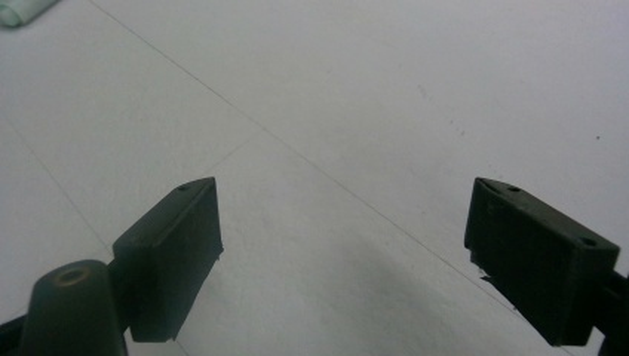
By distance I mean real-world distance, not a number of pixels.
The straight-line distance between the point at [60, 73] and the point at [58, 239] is 121 mm.
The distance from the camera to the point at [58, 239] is 144 mm.
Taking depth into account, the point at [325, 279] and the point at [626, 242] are 144 mm apart.
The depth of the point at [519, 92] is 205 mm.
